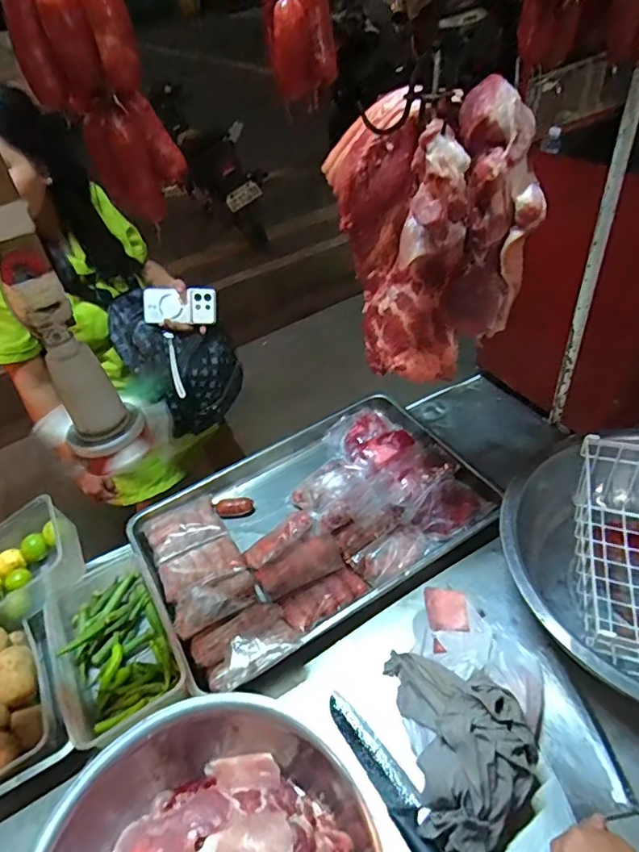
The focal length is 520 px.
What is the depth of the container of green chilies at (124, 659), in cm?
77.8
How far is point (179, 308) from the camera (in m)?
1.146
